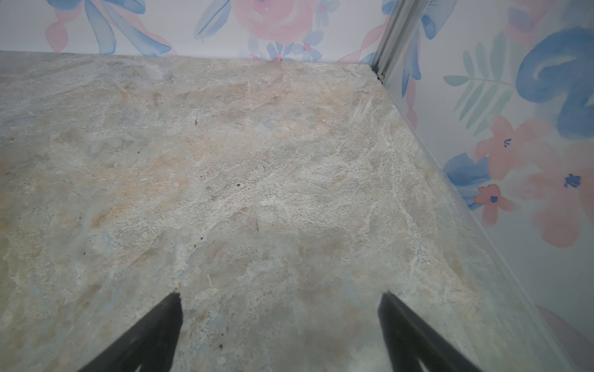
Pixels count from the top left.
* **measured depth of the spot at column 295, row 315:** 17 centimetres
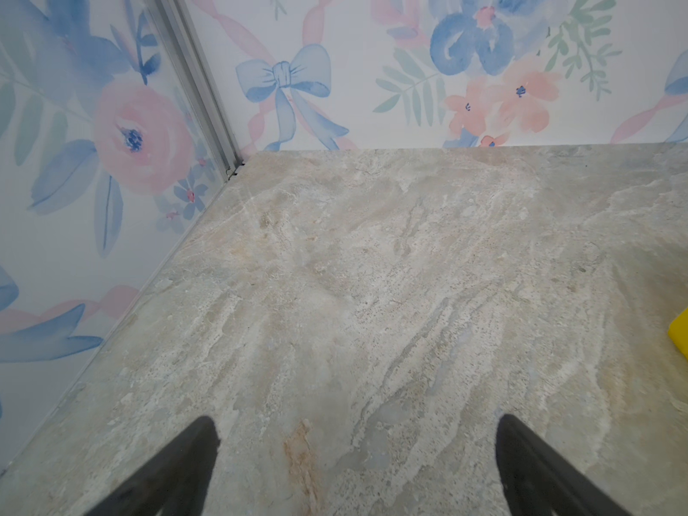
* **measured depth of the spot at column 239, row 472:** 18 centimetres
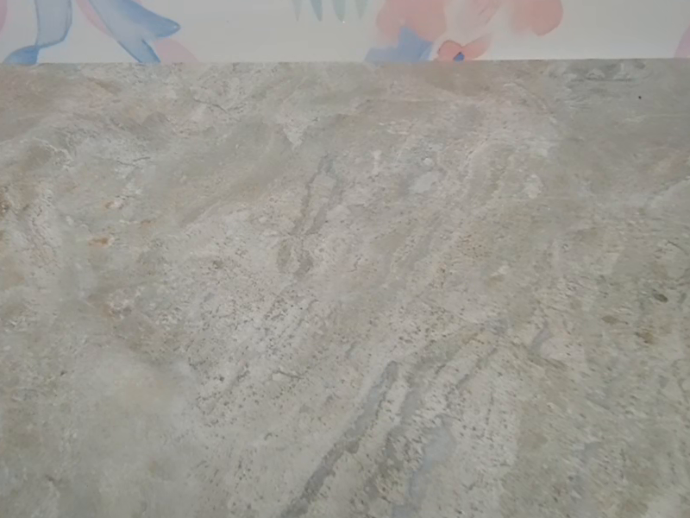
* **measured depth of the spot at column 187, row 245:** 29 centimetres
